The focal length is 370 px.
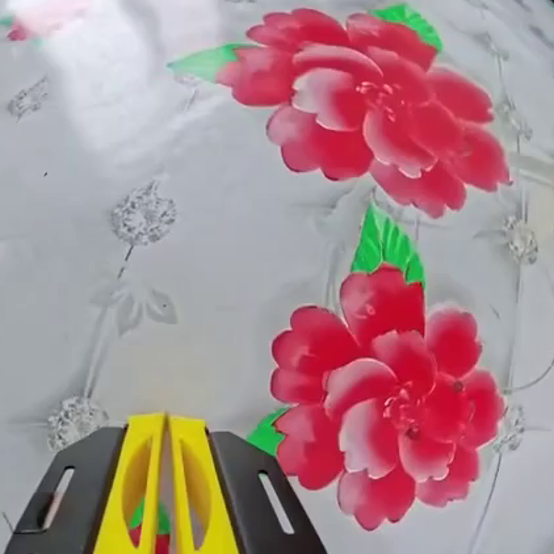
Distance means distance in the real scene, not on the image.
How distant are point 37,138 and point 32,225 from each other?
0.072 metres

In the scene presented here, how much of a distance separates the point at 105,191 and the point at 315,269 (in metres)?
0.132

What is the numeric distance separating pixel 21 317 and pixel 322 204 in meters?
0.189

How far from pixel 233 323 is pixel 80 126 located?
0.171 m

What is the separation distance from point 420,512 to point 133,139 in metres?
0.286

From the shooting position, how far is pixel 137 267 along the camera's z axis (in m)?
0.200

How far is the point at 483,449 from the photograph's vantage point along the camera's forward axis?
202 millimetres

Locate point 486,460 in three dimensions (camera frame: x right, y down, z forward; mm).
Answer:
(139, 99, 200)

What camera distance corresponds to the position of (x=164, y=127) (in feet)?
0.775

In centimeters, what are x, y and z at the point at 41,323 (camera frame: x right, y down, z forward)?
(-12.9, 1.8, 17.8)

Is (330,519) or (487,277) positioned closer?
(330,519)

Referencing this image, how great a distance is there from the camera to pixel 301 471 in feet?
0.581

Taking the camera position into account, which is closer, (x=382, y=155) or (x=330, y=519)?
(x=330, y=519)

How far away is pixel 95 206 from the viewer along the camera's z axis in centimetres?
20.9

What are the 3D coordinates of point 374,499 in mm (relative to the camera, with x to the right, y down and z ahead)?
(61, 116, 179)

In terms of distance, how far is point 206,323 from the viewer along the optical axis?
0.195 m

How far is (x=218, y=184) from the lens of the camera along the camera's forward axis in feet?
0.743

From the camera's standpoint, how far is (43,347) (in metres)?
0.174

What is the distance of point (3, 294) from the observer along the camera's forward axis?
0.591ft

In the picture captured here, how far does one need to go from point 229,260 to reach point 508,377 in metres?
0.192
